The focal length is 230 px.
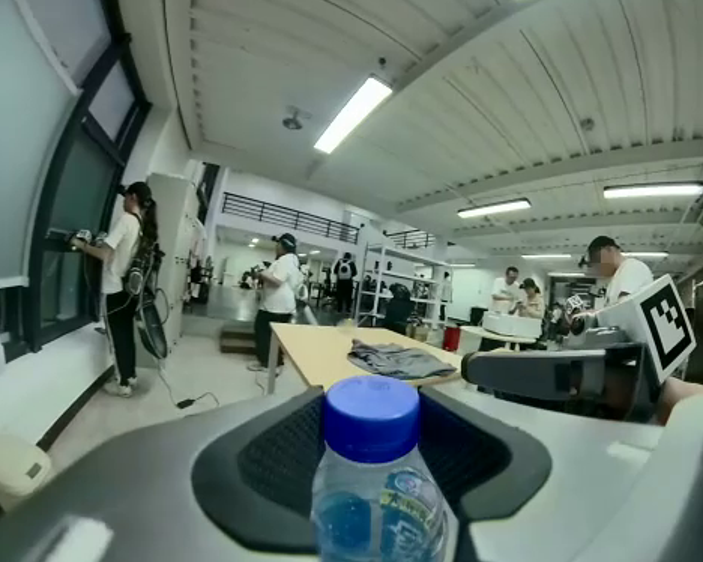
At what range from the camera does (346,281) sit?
4542 mm

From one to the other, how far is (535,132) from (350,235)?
12.724 feet

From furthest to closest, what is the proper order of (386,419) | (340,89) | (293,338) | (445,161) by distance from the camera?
(445,161) > (340,89) > (293,338) > (386,419)

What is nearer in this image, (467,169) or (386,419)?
(386,419)

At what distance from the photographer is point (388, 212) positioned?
4278mm

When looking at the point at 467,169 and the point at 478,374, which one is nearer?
the point at 478,374

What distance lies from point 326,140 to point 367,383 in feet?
8.244

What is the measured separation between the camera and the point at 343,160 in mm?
3002

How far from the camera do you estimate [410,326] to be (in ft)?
11.577

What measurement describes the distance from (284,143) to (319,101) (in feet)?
3.377

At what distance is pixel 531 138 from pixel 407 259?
2750mm

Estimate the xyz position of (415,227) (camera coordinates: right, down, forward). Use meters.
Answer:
(1.290, -1.091, 4.413)

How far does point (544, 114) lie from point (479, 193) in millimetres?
1484

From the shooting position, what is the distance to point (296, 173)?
352.9 centimetres

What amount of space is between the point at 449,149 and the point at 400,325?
2511mm

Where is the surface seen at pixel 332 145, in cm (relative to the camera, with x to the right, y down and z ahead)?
(-21.3, -142.3, 216.4)

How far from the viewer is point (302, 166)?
339.7cm

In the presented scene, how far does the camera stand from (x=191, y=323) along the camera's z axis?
2.989 m

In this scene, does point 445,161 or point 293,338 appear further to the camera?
point 445,161

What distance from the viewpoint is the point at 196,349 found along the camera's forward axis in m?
2.497

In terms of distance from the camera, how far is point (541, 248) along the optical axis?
3.933 metres

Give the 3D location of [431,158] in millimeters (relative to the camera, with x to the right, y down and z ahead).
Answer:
(1009, -1574, 2573)

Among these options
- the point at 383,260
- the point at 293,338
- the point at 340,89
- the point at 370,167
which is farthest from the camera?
the point at 383,260
